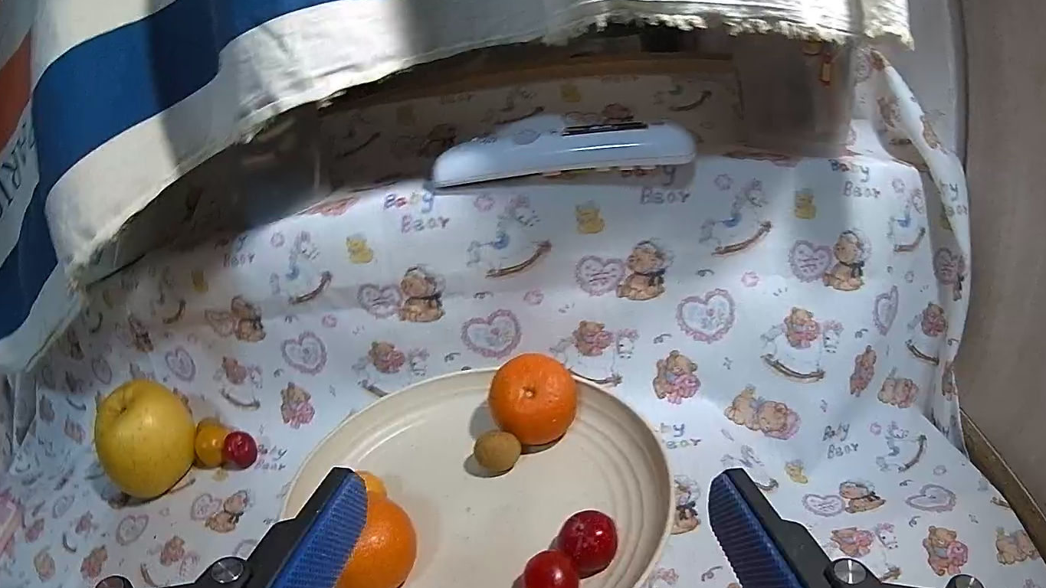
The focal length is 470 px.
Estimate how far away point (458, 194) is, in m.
0.243
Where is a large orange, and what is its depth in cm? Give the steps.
Location: (532, 394)
Opposite edges: (497, 372), (570, 424)
Size in pixels = √((570 − 497)² + (424 − 372)²) = 90 px
True size ≈ 4.9 cm
Distance = focal length × true size ÷ size in pixels = 470 × 4.9 ÷ 90 = 25.6 cm
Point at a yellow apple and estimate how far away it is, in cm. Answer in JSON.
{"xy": [145, 426], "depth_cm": 22.6}
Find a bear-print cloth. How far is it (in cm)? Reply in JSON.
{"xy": [775, 308], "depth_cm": 25.7}
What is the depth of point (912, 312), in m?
0.253
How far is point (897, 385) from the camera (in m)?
0.269
